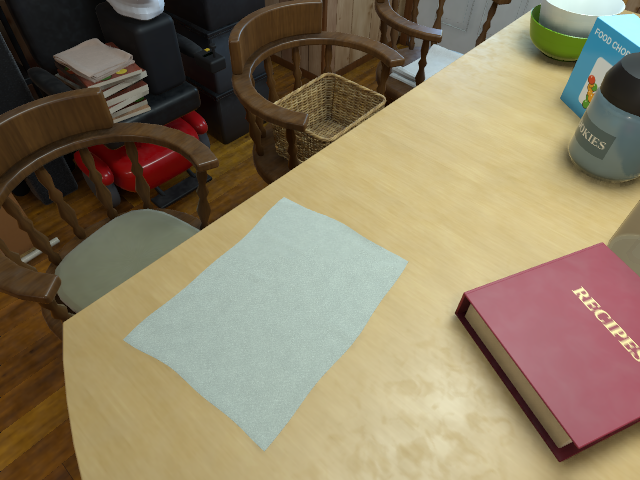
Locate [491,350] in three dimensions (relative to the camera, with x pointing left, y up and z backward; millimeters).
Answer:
(-277, -179, -745)

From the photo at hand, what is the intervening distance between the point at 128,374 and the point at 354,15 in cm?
271.6

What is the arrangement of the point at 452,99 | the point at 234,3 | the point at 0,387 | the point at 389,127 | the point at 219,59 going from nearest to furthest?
1. the point at 389,127
2. the point at 452,99
3. the point at 0,387
4. the point at 219,59
5. the point at 234,3

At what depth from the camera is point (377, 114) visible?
47.13 inches

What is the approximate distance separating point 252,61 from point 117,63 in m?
0.717

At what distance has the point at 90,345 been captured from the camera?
750mm

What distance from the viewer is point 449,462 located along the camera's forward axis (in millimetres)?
644

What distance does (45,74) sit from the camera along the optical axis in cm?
178.3

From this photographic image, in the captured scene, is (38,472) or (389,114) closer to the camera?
(389,114)

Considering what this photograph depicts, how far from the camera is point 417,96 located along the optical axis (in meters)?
1.257

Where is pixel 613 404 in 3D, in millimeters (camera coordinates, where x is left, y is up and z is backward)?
(-406, -227, -637)

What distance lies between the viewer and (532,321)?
72.2cm

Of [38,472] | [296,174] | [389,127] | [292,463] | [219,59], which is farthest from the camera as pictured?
[219,59]

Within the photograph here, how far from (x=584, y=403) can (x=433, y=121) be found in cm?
76.3

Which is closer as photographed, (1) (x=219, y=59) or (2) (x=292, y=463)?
(2) (x=292, y=463)

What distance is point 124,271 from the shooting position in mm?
1087

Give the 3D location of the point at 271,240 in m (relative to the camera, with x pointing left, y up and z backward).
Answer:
(0.095, -0.001, -0.905)

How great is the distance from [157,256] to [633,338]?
0.974 meters

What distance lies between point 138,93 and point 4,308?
3.333 feet

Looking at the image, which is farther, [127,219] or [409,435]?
[127,219]

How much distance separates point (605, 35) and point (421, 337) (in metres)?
0.874

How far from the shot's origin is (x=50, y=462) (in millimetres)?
1477

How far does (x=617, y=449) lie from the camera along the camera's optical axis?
65.9 cm
